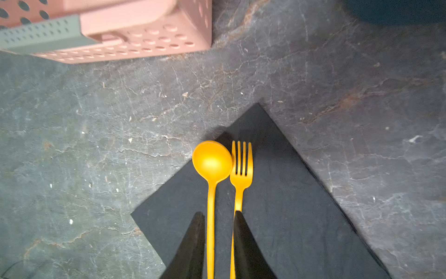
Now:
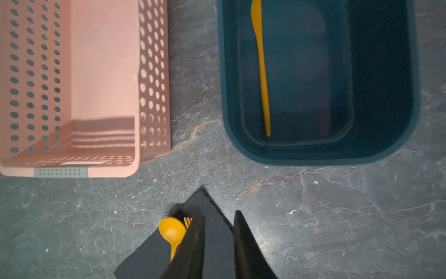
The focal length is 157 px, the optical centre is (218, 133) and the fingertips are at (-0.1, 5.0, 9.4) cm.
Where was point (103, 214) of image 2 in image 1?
[114, 142]
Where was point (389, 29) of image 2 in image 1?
out of view
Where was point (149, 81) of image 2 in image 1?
out of view
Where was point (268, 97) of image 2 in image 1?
out of view
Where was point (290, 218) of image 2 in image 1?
[408, 149]
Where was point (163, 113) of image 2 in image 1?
out of view
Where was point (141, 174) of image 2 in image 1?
[164, 87]
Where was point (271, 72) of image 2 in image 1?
out of view
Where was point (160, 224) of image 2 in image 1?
[194, 153]
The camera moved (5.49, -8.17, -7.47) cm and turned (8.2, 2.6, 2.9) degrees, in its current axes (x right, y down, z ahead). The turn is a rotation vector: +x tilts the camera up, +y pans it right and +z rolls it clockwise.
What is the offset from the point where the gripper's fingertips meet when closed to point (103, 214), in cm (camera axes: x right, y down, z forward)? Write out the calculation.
In image 1: (114, 142)
Lens distortion: small, but non-square pixels can throw off triangulation
Estimated depth: about 26.4 cm
Right of the camera: about -19.6 cm
Down from the camera: about 12.8 cm
Offset = (right, down, depth) - fingertips = (-19.6, 12.8, 26.4) - (-0.1, 5.0, 9.4) = (-19.5, 7.8, 17.0) cm
Between the fingers? no
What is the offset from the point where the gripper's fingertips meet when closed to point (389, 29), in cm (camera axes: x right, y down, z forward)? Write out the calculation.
In image 1: out of view, so can't triangulate
Estimated depth: about 14.4 cm
Right of the camera: about 15.8 cm
Down from the camera: about -9.0 cm
Offset = (right, down, depth) - fingertips = (15.8, -9.0, 14.4) - (-0.1, 5.0, 9.4) = (15.9, -14.0, 5.0) cm
Between the fingers? no
